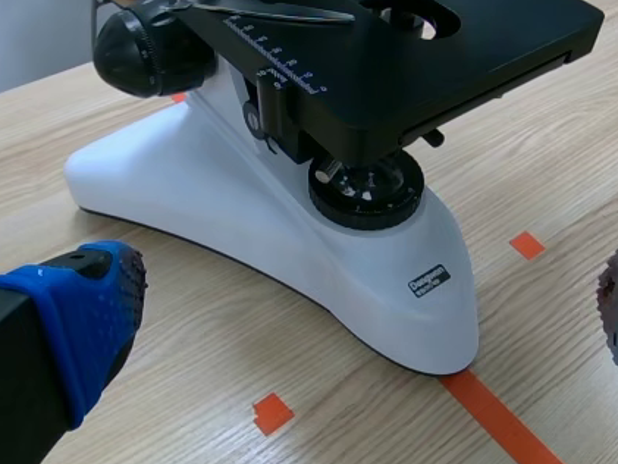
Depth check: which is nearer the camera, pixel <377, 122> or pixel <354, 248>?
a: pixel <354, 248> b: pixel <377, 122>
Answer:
b
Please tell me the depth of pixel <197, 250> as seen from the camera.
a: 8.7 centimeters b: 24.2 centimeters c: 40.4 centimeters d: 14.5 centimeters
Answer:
c
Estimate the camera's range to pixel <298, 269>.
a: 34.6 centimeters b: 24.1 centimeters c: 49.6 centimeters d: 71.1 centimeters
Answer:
a
